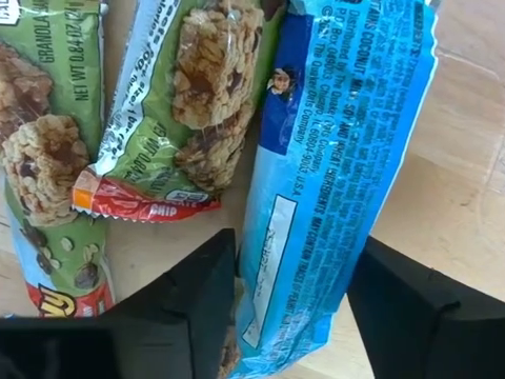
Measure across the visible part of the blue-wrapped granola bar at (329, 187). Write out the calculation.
Physical size ≈ 3.1 cm
Opposite edges: (254, 169), (384, 201)
Size in pixels = √((384 − 254)² + (201 − 169)²) = 134 px
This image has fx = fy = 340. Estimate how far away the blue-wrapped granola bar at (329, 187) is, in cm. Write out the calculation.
Depth = focal length × physical size ÷ size in pixels = 340 × 3.1 ÷ 134 = 7.9 cm
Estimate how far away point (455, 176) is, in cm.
9.6
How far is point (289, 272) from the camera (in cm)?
8.4
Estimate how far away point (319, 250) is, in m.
0.082
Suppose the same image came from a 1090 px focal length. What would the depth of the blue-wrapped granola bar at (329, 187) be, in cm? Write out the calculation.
Depth = focal length × physical size ÷ size in pixels = 1090 × 3.1 ÷ 134 = 25.2 cm
